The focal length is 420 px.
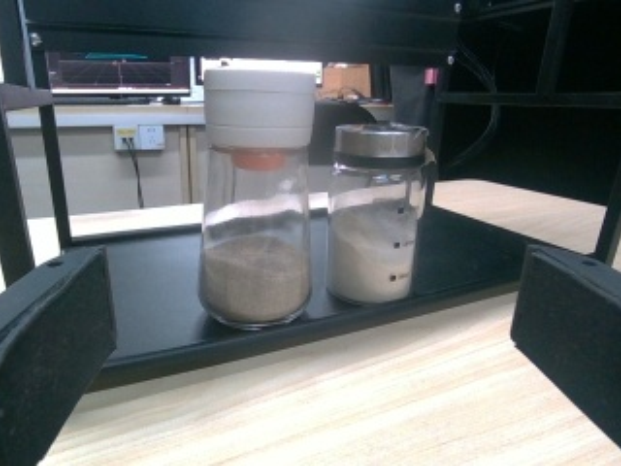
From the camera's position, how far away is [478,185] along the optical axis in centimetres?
77.7

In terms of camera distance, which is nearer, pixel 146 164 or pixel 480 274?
pixel 480 274

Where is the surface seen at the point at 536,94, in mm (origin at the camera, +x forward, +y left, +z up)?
(394, -200, 124)

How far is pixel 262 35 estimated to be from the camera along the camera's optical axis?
36.6 centimetres

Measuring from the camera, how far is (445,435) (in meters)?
0.19

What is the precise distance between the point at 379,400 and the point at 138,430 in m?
0.11

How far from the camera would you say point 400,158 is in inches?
10.33

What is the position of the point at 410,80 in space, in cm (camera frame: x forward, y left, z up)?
(162.6, -37.1, 57.4)

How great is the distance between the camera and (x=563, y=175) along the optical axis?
1.54m

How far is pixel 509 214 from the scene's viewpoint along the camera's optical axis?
586 mm

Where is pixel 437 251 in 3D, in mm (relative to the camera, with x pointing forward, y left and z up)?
(389, -112, -17)

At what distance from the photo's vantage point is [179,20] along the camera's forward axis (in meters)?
0.33

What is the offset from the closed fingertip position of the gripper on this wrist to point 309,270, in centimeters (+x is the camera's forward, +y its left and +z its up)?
(14.6, 0.1, -1.6)

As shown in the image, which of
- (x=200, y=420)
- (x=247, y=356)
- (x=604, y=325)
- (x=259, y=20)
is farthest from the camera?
(x=259, y=20)

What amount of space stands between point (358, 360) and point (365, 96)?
6.824 ft

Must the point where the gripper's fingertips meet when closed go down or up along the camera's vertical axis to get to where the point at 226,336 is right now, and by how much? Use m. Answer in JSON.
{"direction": "down", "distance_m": 0.050}

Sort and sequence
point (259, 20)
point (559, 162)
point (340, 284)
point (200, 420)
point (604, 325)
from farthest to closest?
point (559, 162)
point (259, 20)
point (340, 284)
point (200, 420)
point (604, 325)

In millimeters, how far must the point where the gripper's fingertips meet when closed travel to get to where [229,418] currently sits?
117

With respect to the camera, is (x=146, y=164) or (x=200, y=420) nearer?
(x=200, y=420)

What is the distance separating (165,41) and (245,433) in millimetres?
298

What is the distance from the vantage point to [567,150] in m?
1.51

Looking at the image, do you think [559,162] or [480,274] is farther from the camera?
[559,162]

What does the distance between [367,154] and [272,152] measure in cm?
7.3

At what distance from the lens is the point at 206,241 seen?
23.5 centimetres

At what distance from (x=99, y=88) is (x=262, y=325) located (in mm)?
1799

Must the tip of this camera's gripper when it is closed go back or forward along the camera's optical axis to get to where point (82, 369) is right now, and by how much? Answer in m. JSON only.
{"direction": "back", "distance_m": 0.037}

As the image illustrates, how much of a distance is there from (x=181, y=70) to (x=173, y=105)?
1.102 feet
